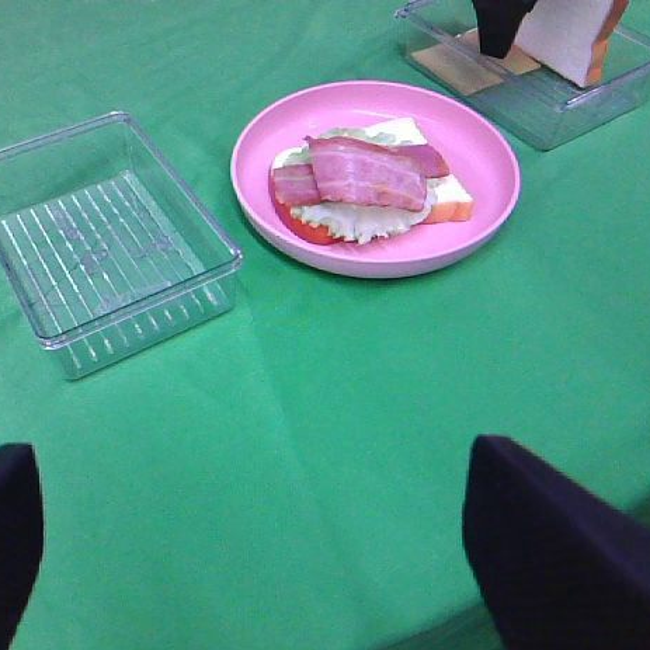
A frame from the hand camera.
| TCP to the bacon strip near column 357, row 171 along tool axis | 36.9cm |
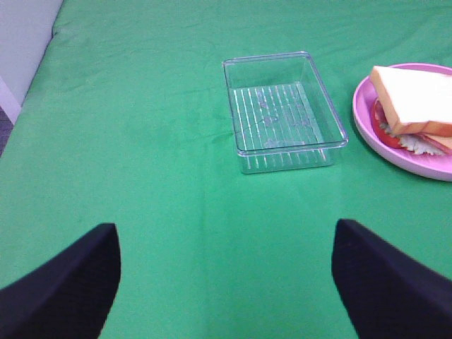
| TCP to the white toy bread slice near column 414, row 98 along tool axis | 32.7cm |
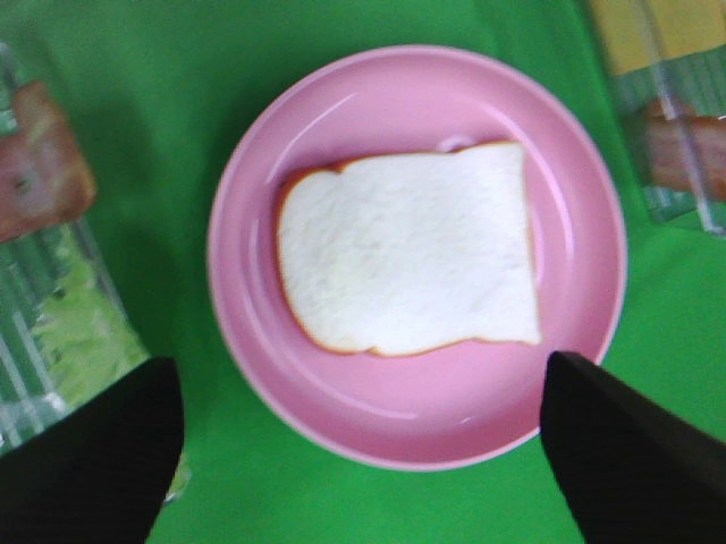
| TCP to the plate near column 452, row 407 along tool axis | 14.4cm |
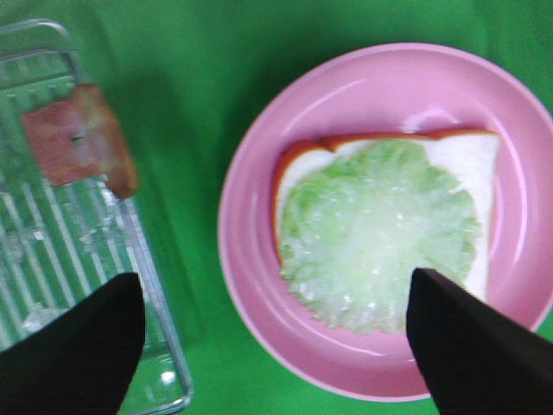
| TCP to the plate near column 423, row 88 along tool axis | 14.9cm |
